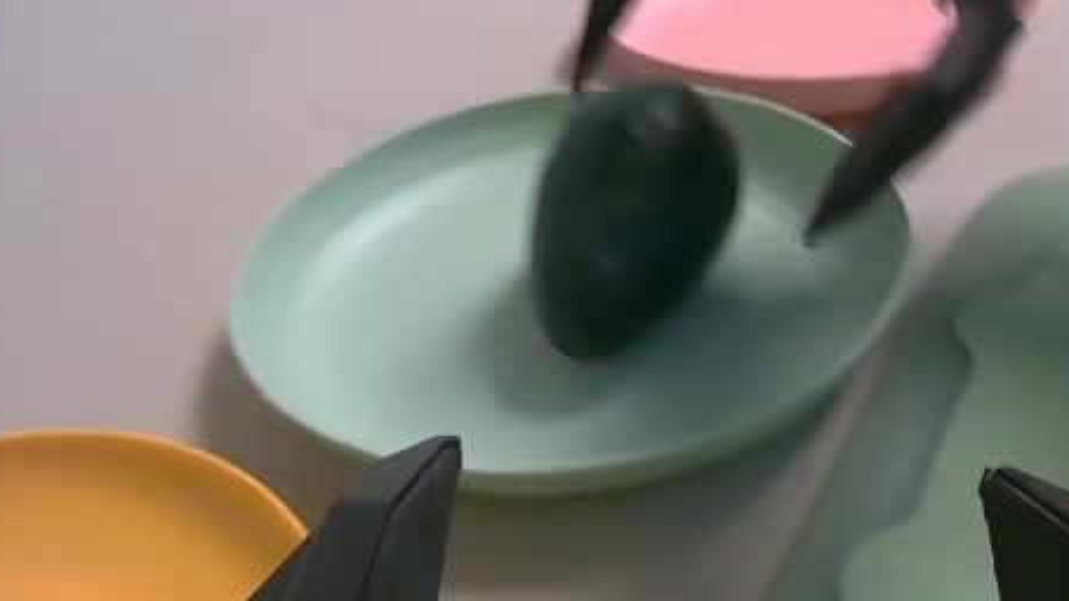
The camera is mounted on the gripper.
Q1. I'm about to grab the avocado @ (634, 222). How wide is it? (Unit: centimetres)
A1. 5.1

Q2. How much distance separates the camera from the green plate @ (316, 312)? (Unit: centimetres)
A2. 27.6

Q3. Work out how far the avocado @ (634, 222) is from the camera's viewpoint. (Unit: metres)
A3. 0.237

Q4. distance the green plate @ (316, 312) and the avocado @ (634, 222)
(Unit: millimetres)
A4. 104

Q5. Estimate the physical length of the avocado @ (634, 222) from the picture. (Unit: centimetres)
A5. 7.6

